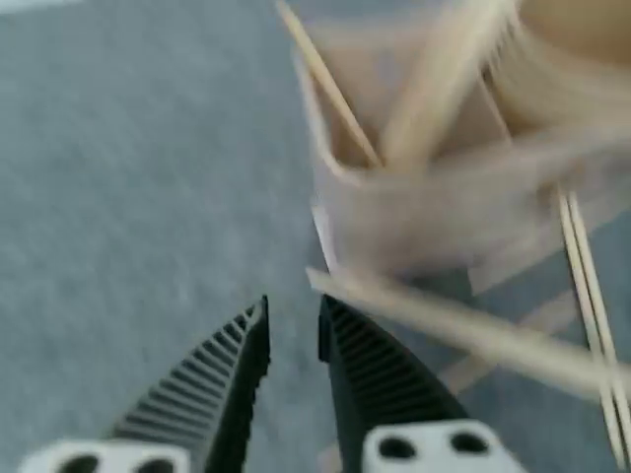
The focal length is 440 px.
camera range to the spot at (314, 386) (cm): 27.0
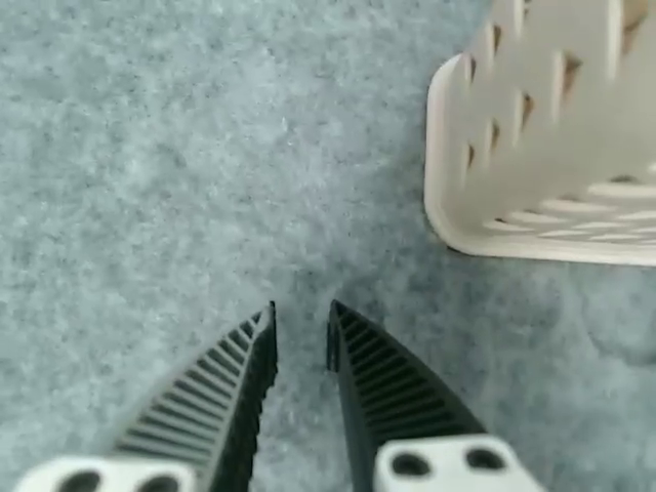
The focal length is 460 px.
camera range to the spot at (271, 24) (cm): 14.9
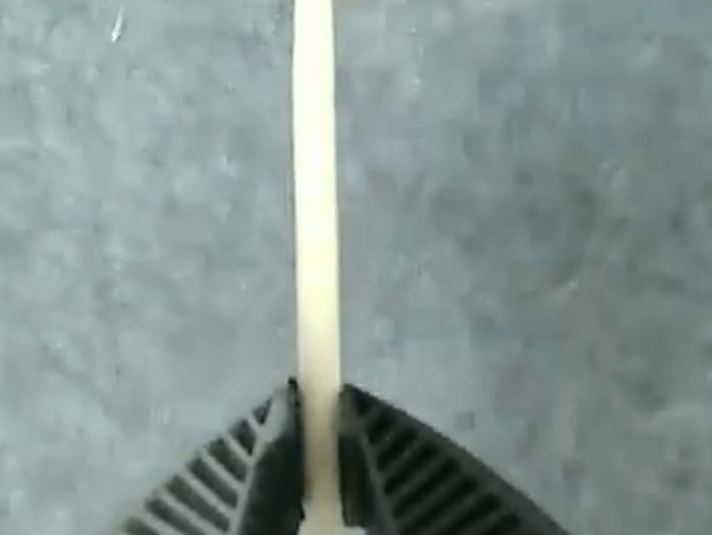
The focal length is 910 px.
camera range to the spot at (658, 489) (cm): 22.3
